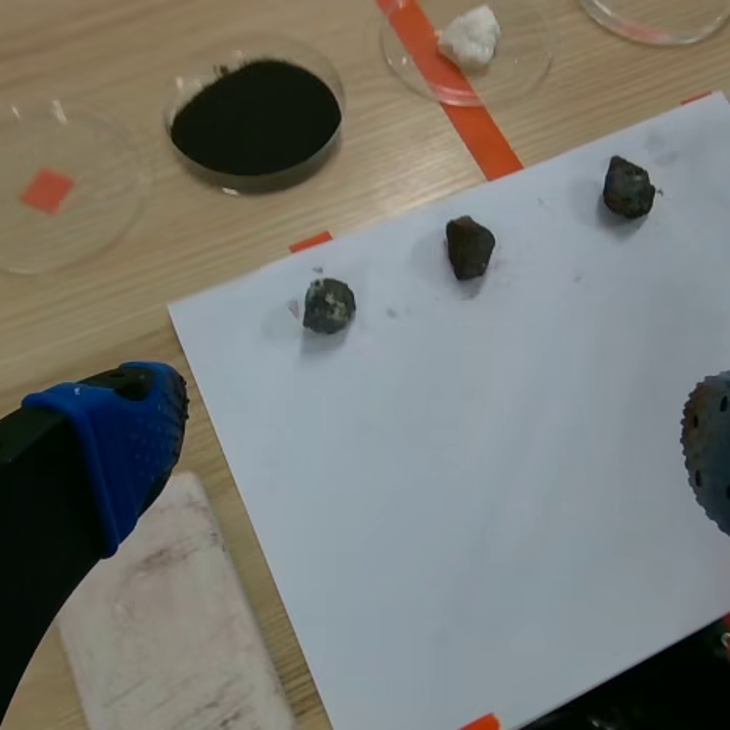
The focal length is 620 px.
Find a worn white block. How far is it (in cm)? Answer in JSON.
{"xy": [165, 628], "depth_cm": 21.3}
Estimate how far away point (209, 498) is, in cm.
24.2
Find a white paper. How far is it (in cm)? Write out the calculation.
Location: (517, 519)
Opposite edges: (471, 188), (655, 652)
Span in the image = √((655 − 471)² + (652 − 188)²) = 499 px
Physical span ≈ 21.3 cm
Distance from the camera = focal length × physical span ÷ span in the image = 620 × 21.3 ÷ 499 = 26.5 cm
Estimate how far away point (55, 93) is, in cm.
30.7
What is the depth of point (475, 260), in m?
0.267
